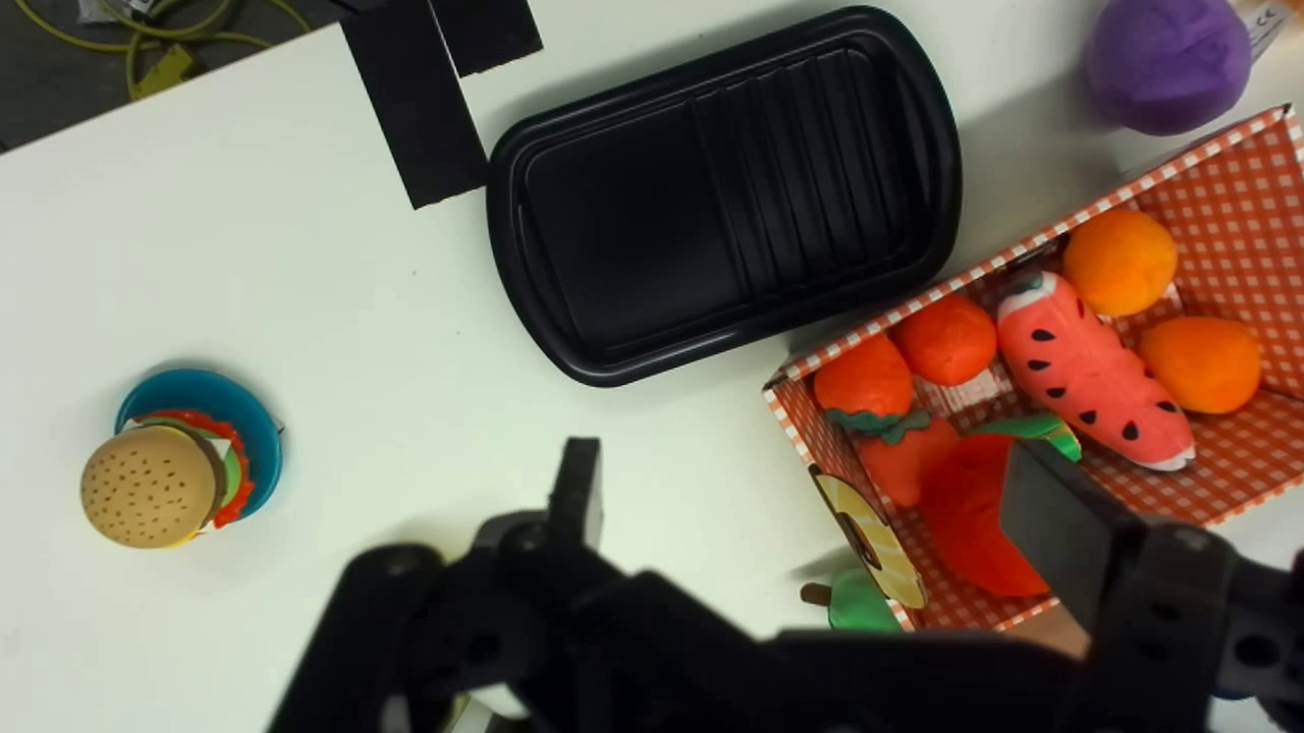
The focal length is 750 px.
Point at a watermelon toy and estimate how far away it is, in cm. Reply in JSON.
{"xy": [1075, 368], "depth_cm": 40.6}
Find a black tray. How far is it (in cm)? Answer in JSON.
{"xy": [726, 200], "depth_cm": 43.5}
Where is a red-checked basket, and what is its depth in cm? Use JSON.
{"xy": [1225, 191], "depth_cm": 38.5}
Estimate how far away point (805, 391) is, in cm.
42.1
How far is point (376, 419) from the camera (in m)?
0.462
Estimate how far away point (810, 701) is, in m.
0.074
